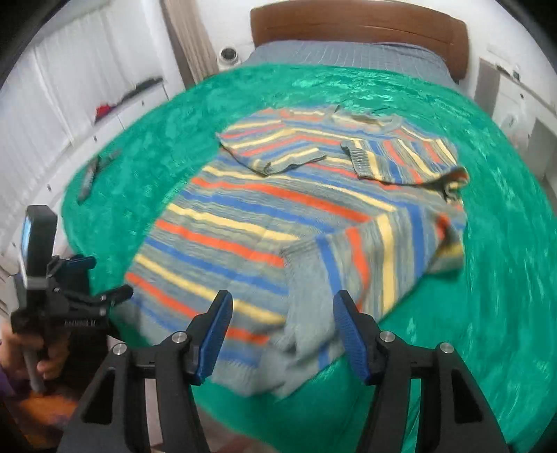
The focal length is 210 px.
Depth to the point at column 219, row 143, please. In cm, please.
32.2 centimeters
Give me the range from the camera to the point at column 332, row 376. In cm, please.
13.0 centimeters
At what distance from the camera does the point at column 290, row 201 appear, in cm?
21.8 centimeters
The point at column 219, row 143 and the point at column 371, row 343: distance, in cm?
34.9 centimeters
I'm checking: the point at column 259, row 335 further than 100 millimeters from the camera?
yep
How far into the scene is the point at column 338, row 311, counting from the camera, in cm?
10.6 centimeters
